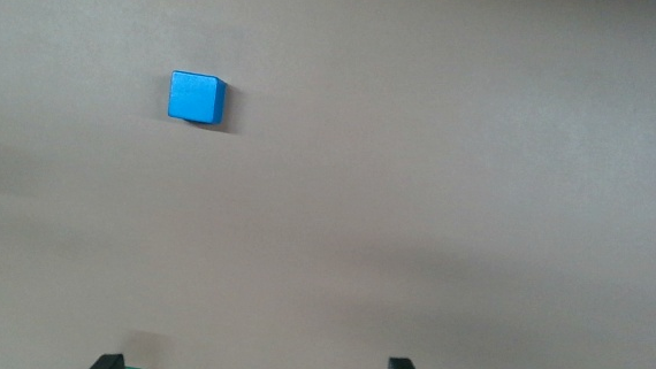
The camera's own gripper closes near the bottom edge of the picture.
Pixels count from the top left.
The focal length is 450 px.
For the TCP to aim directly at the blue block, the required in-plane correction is 88 millimeters left and 140 millimeters up.
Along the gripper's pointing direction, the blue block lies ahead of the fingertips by 332 millimeters.
